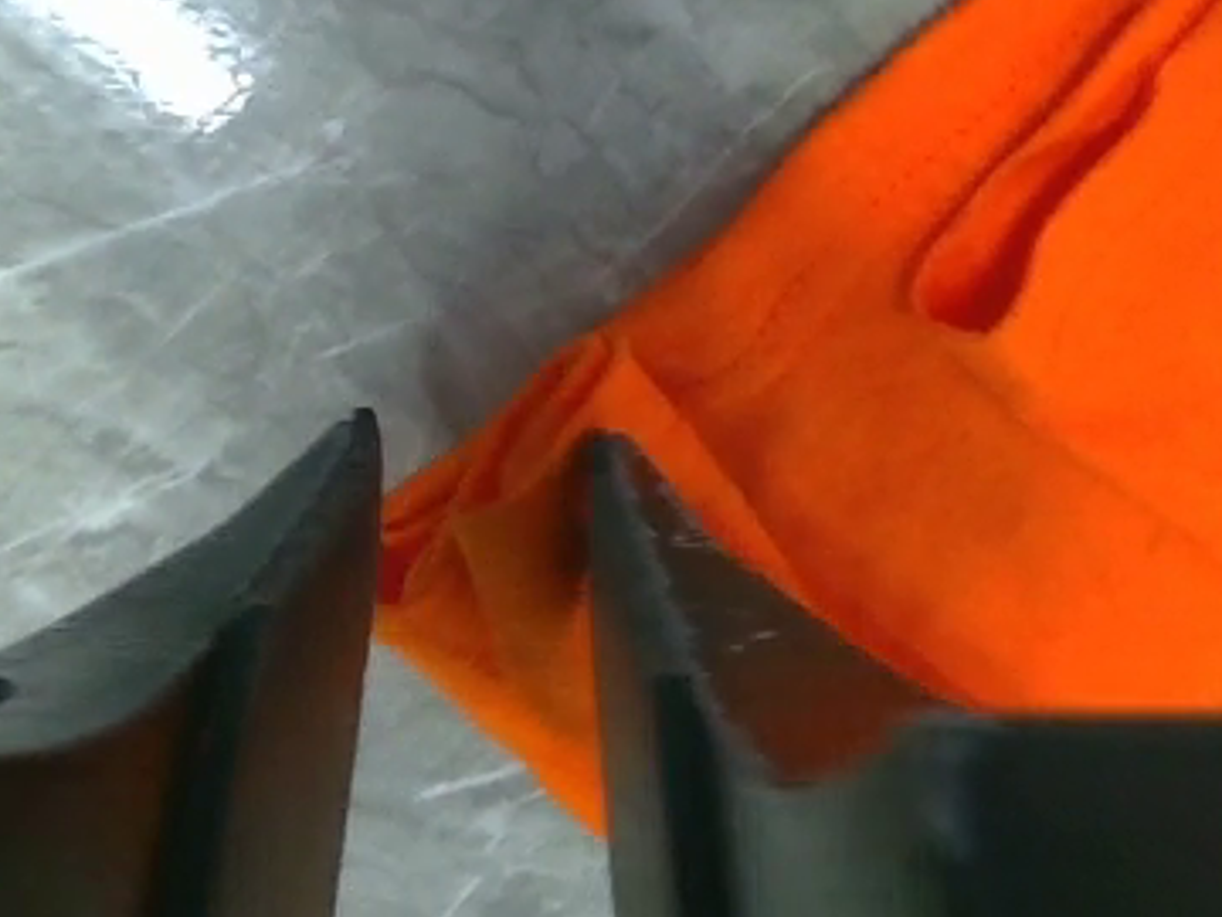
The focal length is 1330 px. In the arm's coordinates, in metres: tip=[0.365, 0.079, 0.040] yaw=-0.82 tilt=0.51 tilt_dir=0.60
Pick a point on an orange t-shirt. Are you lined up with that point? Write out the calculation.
Orange t-shirt: at (1220, 256)
Going straight down, the gripper lands at: (474, 370)
Offset right in the image ≈ 0.093 m
Offset up in the image ≈ 0.017 m
Image right, in the arm's axes = (cos(yaw), sin(yaw)) = (cos(-0.82), sin(-0.82)) = (0.682, -0.731)
Image up, in the arm's axes = (-sin(yaw), cos(yaw)) = (0.731, 0.682)
Move = offset right · image right + offset up · image up = 0.093 · (0.682, -0.731) + 0.017 · (0.731, 0.682) = (0.076, -0.056) m
Goal = tip + move = (0.365, 0.079) + (0.076, -0.056) = (0.441, 0.023) m
Distance to move = √(0.076² + (-0.056)²) = 0.094 m
Lined up (within 0.02 m)? 0.094 ≥ 0.02, so no
